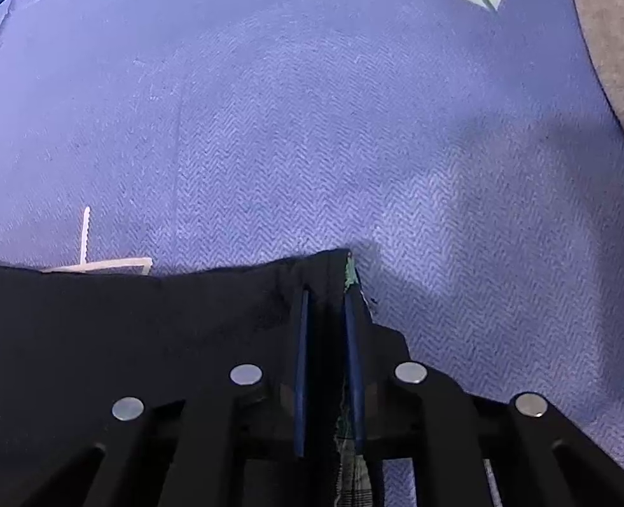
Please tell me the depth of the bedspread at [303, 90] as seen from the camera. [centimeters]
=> Maybe 17 centimeters.
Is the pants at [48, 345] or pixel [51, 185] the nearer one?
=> the pants at [48, 345]
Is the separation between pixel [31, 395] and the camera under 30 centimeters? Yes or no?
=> yes
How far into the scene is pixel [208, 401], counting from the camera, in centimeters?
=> Depth: 8 centimeters.
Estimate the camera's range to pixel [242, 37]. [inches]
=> Approximately 7 inches.
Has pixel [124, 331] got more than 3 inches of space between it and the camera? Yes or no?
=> yes
